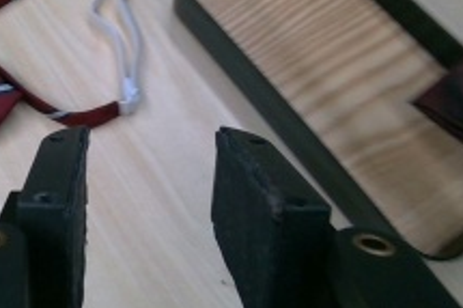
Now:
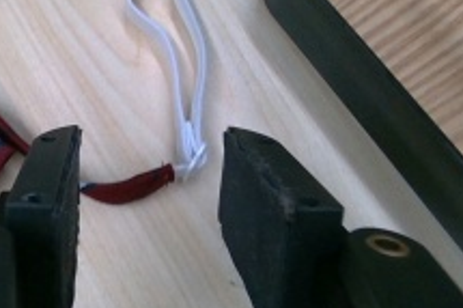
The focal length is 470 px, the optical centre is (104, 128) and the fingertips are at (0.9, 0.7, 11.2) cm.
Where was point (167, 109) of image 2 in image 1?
[116, 74]
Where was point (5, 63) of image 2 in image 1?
[13, 50]
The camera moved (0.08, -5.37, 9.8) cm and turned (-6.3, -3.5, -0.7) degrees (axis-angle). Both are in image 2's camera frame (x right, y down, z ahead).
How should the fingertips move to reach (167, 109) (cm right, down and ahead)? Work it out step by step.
Same point in image 1: (116, 74)
Lens distortion: small
With the camera's turn undone = (116, 74) rotated by (6.3, 3.5, 0.7) degrees = (146, 21)
Parallax in y = 21 - 109 = -88 px
Pixels from centre = 21 - 128 = -107 px
Depth = (focal length * move down - pixels from centre * move ahead) / parallax = (470 * (-5.37) - (-107) * 9.8) / (-88) = (-2523.9 - (-1048.6)) / (-88) = -1475.3 / (-88) = 16.8 cm
Right of the camera = (x - centre x) * depth / focal length = (167 - 104) * 16.8 / 470 = 2.3 cm
Down from the camera = (y - centre y) * depth / focal length = (109 - 128) * 16.8 / 470 = -0.7 cm
From the fingertips = (right, down, depth) - fingertips = (2.3, -0.7, 16.8) - (0.9, 0.7, 11.2) = (1.4, -1.4, 5.6) cm
Is that point where the fingertips would close? no
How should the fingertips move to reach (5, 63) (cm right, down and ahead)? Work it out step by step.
Same point in image 1: (13, 50)
Lens distortion: small
With the camera's turn undone = (13, 50) rotated by (6.3, 3.5, 0.7) degrees = (42, -4)
Parallax in y = -4 - 63 = -67 px
Pixels from centre = -4 - 128 = -132 px
Depth = (focal length * move down - pixels from centre * move ahead) / parallax = (470 * (-5.37) - (-132) * 9.8) / (-67) = (-2523.9 - (-1293.6)) / (-67) = -1230.3 / (-67) = 18.4 cm
Right of the camera = (x - centre x) * depth / focal length = (5 - 104) * 18.4 / 470 = -3.9 cm
Down from the camera = (y - centre y) * depth / focal length = (63 - 128) * 18.4 / 470 = -2.5 cm
From the fingertips = (right, down, depth) - fingertips = (-3.9, -2.5, 18.4) - (0.9, 0.7, 11.2) = (-4.8, -3.2, 7.2) cm
Is that point where the fingertips would close? no
